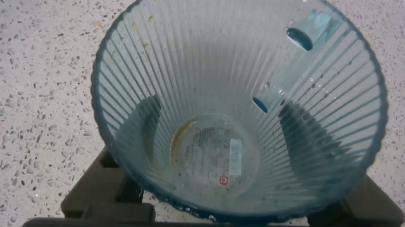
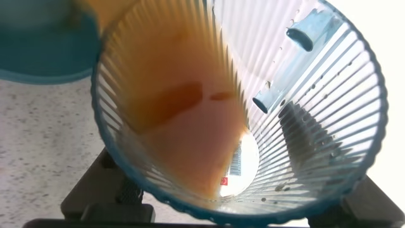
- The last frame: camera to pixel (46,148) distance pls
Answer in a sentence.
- Pixel (46,148) appears at a camera distance of 20.8 centimetres.
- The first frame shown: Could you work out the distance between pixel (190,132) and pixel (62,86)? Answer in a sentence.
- From pixel (190,132) to pixel (62,86) it is 10.4 centimetres.
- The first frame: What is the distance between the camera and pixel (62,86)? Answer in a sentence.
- Relative to the camera, pixel (62,86) sits at a depth of 15.5 centimetres.
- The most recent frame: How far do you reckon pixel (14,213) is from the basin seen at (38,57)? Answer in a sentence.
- Measured in 3D, the distance from pixel (14,213) to the basin seen at (38,57) is 16.2 centimetres.
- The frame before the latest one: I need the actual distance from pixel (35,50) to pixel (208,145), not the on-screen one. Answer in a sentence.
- The estimated distance from pixel (208,145) to pixel (35,50) is 15.3 centimetres.
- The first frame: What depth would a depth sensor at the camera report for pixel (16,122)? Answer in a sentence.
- Looking through the camera, pixel (16,122) is about 14.2 centimetres away.
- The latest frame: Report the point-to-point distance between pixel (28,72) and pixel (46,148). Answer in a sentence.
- A string stretched from pixel (28,72) to pixel (46,148) would measure 12.1 centimetres.
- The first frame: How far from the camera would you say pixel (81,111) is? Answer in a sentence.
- The camera is separated from pixel (81,111) by 15.3 centimetres.
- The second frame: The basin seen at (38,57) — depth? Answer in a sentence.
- The basin seen at (38,57) lies at roughly 14.0 centimetres from the camera.
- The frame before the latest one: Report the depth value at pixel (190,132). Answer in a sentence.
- Pixel (190,132) sits 15.3 centimetres from the camera.
